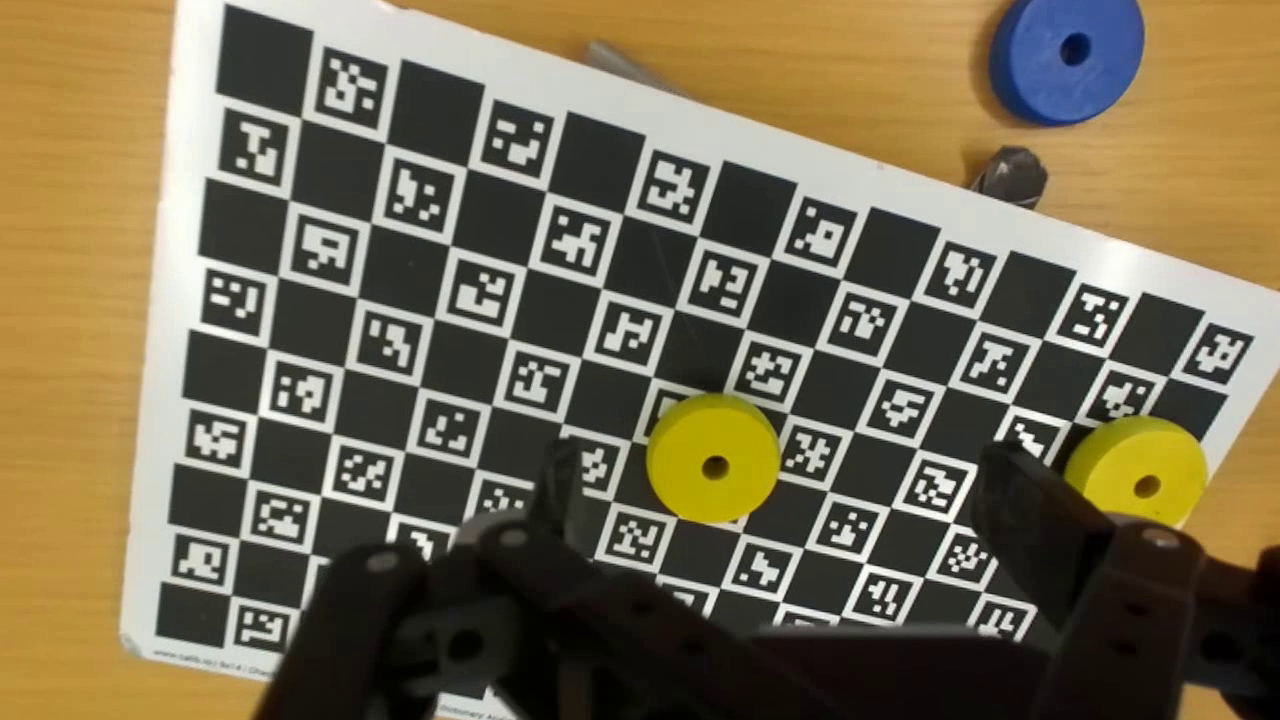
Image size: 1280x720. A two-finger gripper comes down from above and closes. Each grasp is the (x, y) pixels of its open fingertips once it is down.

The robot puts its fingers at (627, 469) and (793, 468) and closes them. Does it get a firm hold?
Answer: Yes

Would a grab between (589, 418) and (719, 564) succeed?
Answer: No

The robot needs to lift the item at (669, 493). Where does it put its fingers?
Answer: [[614, 481], [812, 427]]

